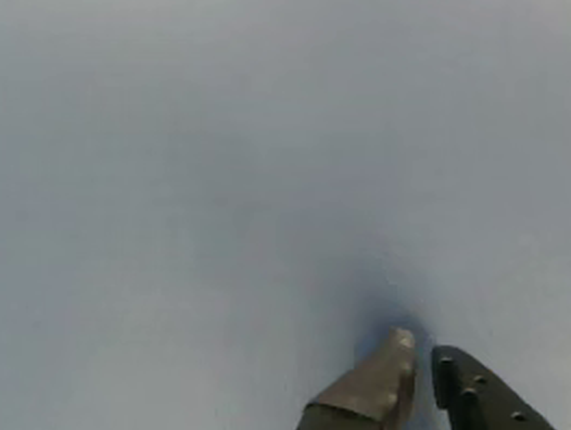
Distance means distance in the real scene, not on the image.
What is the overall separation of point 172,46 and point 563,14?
0.102 metres

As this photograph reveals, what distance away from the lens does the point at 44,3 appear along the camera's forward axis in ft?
0.482

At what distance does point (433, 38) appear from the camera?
13.4cm

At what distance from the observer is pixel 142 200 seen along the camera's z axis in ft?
0.460

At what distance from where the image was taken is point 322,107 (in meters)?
0.136

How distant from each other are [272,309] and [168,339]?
0.087 feet

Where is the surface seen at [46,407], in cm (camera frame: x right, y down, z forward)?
(-5.7, 4.7, 13.9)

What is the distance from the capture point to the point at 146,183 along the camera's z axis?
0.140 meters

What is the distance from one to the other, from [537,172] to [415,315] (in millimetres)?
47

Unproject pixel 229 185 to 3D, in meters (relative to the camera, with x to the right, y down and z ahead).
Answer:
(-0.014, -0.007, 0.138)

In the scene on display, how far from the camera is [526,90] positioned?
130 mm

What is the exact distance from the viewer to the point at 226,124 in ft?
0.455

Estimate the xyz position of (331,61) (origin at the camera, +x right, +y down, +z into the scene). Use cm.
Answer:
(1.2, -4.0, 13.7)

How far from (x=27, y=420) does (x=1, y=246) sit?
0.142 ft

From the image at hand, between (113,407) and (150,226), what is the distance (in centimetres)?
4.4

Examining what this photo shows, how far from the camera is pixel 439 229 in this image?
0.428 feet

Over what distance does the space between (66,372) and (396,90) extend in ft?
0.354

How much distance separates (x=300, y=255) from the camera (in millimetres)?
133
